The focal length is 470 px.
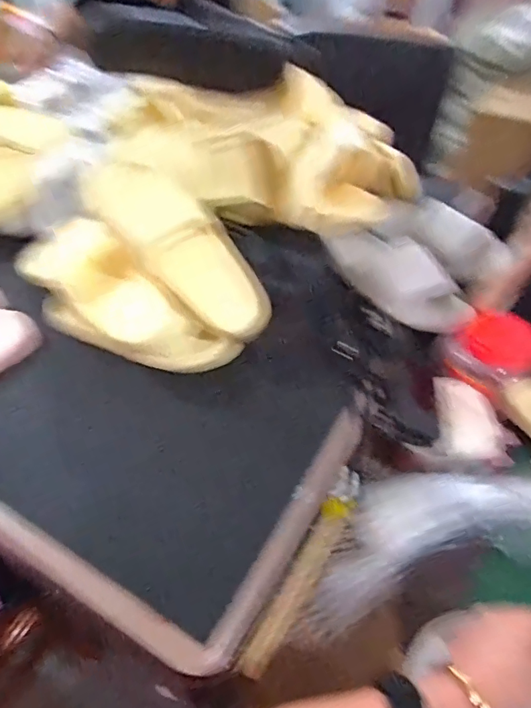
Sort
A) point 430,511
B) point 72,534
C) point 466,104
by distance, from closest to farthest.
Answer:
1. point 72,534
2. point 430,511
3. point 466,104

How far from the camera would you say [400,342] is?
2.071 ft

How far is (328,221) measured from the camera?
77.9 cm

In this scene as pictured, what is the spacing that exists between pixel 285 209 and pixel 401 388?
297mm

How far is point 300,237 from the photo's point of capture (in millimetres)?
630

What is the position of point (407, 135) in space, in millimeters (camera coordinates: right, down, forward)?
(363, -561, 1305)

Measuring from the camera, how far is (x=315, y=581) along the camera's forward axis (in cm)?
48.9

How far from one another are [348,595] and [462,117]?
91.66 inches

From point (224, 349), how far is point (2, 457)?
286 mm

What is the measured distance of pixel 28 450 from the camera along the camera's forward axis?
507mm

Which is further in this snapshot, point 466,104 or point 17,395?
point 466,104

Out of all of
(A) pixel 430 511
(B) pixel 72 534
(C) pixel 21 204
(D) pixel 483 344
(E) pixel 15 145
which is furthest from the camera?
(E) pixel 15 145

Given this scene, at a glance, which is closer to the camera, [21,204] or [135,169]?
[135,169]

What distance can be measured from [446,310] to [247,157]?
331 mm

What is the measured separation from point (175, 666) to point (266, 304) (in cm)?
40.5

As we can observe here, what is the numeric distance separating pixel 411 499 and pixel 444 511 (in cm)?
3.6

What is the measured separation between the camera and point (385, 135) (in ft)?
2.586

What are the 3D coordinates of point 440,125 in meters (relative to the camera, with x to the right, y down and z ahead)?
(0.775, -1.015, 2.271)

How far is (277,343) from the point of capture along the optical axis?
23.74 inches

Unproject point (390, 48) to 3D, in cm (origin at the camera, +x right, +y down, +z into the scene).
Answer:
(28.1, -69.1, 116.4)

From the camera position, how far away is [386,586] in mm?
489

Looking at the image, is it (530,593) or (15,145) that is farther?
(15,145)

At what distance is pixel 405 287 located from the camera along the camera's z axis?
26.34 inches
